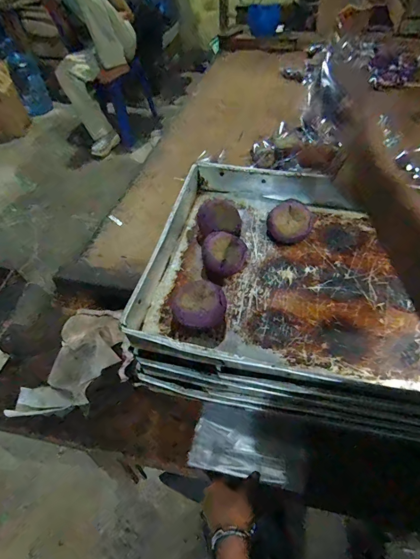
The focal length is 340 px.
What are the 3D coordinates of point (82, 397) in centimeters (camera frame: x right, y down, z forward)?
(-22.5, 21.1, 60.0)

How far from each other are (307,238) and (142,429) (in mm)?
453

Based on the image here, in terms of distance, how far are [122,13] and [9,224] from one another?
1.457m

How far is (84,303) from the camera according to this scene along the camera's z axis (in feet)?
2.643

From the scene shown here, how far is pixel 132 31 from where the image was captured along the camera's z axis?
2.296m

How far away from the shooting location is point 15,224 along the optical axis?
2046 mm

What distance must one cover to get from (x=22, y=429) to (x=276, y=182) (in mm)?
650

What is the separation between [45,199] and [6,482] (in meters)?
1.522

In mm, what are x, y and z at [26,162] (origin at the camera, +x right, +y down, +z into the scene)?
(-1242, -784, 2419)

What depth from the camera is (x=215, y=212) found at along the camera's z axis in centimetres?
63.0

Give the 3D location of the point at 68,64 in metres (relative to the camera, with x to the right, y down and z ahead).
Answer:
(-0.835, -1.268, 2.152)

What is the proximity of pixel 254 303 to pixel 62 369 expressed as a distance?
14.48 inches

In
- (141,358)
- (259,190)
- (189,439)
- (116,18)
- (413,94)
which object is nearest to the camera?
(141,358)

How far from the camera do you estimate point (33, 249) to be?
2.054 metres

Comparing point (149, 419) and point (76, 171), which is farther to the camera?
point (76, 171)

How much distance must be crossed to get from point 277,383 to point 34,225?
2.032 m

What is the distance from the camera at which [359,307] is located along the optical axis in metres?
0.541

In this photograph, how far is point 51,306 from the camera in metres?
0.761

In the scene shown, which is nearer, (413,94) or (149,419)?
(149,419)

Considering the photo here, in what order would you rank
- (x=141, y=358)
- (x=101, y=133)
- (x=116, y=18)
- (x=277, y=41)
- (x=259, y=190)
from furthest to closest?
(x=101, y=133) > (x=116, y=18) > (x=277, y=41) > (x=259, y=190) > (x=141, y=358)

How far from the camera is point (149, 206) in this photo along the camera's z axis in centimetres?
100.9

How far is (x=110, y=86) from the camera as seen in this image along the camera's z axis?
235.1cm

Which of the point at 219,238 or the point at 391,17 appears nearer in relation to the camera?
the point at 219,238
